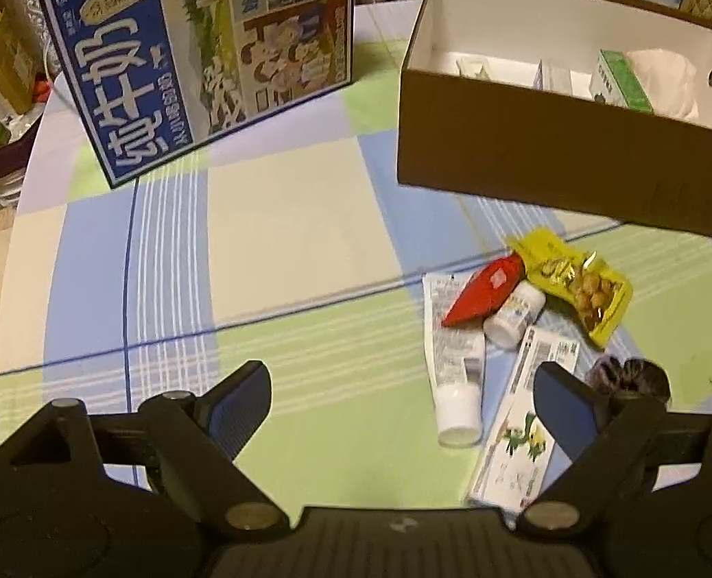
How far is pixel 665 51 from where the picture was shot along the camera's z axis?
0.446m

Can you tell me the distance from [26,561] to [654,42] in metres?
0.655

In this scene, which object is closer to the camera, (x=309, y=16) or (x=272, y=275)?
(x=272, y=275)

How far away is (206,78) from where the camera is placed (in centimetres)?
41.9

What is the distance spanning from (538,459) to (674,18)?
0.506 meters

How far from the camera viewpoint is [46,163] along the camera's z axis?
0.470 metres

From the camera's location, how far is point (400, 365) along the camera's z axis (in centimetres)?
34.8

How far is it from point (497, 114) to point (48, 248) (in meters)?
0.403

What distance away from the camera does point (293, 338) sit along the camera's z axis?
0.362 metres

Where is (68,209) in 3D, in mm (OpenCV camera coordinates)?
(-280, -70, 433)

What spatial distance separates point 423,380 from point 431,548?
0.940 feet

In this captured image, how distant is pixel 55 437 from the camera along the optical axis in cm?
8.4

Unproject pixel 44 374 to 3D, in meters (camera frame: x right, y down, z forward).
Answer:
(-0.244, 0.071, 0.341)

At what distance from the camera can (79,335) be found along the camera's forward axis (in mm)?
361

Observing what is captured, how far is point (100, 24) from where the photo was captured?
1.047 ft

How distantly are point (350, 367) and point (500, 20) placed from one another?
0.431 m

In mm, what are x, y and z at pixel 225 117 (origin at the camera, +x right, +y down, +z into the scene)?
(-129, -164, 465)

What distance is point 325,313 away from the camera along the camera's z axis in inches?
14.66

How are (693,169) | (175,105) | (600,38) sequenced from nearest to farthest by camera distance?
(693,169) → (175,105) → (600,38)

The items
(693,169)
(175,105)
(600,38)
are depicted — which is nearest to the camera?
(693,169)

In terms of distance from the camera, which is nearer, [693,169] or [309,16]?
[693,169]

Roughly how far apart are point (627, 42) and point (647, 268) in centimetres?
29.5

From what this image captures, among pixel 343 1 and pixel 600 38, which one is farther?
pixel 600 38
